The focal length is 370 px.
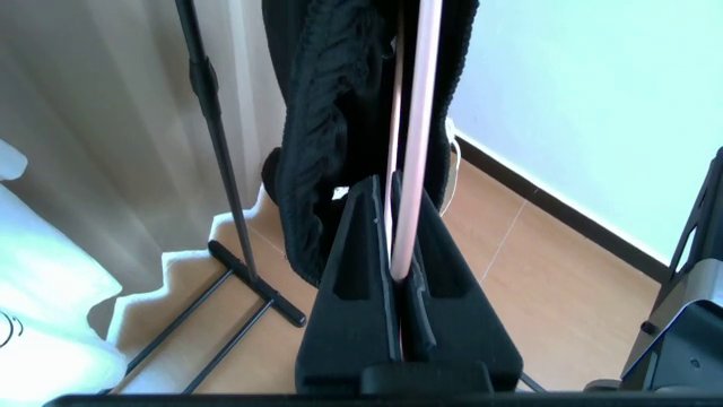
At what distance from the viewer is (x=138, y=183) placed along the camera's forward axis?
830mm

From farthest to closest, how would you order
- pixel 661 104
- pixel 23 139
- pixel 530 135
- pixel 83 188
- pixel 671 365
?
pixel 530 135 > pixel 661 104 > pixel 83 188 > pixel 23 139 > pixel 671 365

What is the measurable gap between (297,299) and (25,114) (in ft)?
2.644

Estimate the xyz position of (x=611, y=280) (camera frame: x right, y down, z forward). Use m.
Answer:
(0.894, 0.279, 1.284)

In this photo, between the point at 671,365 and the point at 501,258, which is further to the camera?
the point at 501,258

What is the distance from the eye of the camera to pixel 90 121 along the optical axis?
0.658 metres

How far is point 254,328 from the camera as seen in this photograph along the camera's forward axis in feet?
3.559

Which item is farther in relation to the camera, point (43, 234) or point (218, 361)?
point (218, 361)

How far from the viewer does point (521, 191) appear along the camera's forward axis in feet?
4.712

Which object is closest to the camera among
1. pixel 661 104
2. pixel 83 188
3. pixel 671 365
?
pixel 671 365

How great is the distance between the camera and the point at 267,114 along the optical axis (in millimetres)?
1041

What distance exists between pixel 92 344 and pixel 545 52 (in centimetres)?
131.1

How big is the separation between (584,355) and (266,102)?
48.06 inches

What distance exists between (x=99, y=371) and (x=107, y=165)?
0.398m

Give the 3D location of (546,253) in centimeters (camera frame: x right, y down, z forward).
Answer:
(68.0, 18.7, 132.5)

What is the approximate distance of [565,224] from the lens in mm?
1401

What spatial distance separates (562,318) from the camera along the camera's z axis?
119.1cm

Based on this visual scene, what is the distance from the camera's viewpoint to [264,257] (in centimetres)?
122.3

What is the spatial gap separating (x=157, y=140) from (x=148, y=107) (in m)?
0.079

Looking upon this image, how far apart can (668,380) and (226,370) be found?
1.010m

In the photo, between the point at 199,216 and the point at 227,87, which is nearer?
the point at 227,87

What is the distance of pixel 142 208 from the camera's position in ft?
2.968

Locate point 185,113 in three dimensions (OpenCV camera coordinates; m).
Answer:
(-0.392, -0.201, 0.828)
